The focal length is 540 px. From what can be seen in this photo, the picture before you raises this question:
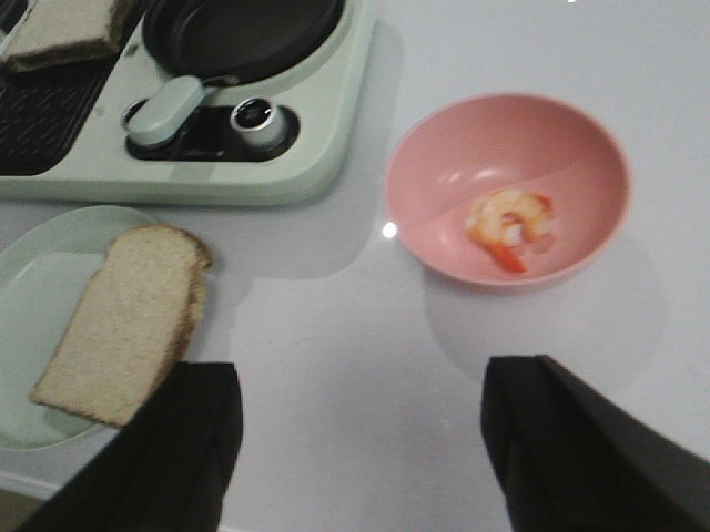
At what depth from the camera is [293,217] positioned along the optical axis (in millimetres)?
402

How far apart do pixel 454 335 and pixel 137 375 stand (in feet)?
0.629

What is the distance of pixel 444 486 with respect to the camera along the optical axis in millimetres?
289

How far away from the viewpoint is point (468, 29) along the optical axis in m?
0.454

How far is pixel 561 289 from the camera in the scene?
32.4 cm

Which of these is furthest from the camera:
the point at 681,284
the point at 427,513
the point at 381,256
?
the point at 381,256

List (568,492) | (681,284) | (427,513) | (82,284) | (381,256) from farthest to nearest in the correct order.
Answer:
(82,284)
(381,256)
(681,284)
(427,513)
(568,492)

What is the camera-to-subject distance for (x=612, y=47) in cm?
40.8

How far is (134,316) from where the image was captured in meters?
0.353

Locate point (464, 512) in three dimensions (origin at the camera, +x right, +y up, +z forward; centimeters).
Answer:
(5.7, -13.2, 28.0)

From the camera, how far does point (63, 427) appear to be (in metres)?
0.358

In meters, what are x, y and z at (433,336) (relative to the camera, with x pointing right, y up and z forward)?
(0.049, -0.050, 0.329)

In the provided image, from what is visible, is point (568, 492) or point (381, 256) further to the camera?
point (381, 256)

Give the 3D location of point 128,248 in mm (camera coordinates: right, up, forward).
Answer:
(-157, 3, 385)

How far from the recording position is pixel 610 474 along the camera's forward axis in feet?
0.250

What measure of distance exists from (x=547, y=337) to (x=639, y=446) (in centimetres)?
24.7

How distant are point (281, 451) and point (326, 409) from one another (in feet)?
0.115

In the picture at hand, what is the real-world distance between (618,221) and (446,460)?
15.4 cm

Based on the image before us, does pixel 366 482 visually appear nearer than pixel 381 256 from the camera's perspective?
Yes

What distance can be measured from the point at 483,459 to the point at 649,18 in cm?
34.8

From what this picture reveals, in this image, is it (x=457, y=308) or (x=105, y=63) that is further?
(x=105, y=63)

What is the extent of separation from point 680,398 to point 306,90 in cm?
29.0

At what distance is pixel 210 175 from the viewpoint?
360 mm
